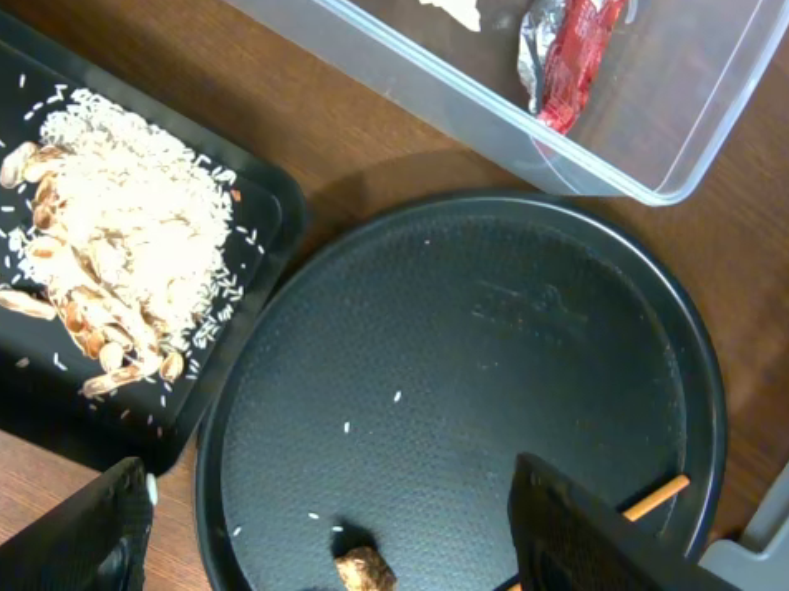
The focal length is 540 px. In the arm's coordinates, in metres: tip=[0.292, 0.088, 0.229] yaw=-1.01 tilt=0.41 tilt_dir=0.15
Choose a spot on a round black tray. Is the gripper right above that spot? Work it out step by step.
Round black tray: pixel (486, 307)
Going straight down, the gripper lands at: (266, 318)
Gap right in the image: about 0.142 m
Gap up in the image: about 0.005 m
Image right, in the arm's axes = (cos(yaw), sin(yaw)) = (cos(-1.01), sin(-1.01)) = (0.532, -0.847)
Image up, in the arm's axes = (-sin(yaw), cos(yaw)) = (0.847, 0.532)
Move = gap right * image right + gap up * image up = 0.142 * (0.532, -0.847) + 0.005 * (0.847, 0.532) = (0.080, -0.118) m
Goal = tip + move = (0.292, 0.088) + (0.080, -0.118) = (0.372, -0.030) m
Distance to move = sqrt(0.080^2 + (-0.118)^2) = 0.143 m
Lined up (within 0.02 m)? 0.143 >= 0.02, so no
